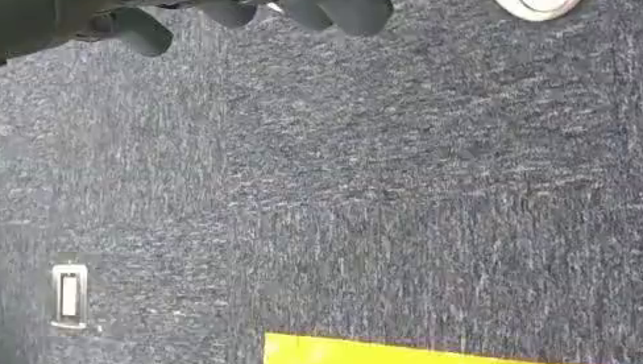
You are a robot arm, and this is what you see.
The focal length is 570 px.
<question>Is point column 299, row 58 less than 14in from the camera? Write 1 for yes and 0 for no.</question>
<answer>0</answer>
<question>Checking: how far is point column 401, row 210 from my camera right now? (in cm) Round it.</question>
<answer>62cm.</answer>
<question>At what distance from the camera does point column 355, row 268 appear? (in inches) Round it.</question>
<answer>25in.</answer>
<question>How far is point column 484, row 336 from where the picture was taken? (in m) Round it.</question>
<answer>0.55m.</answer>
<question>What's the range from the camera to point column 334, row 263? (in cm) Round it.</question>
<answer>65cm.</answer>
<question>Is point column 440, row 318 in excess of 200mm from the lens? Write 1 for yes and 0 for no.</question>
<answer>1</answer>
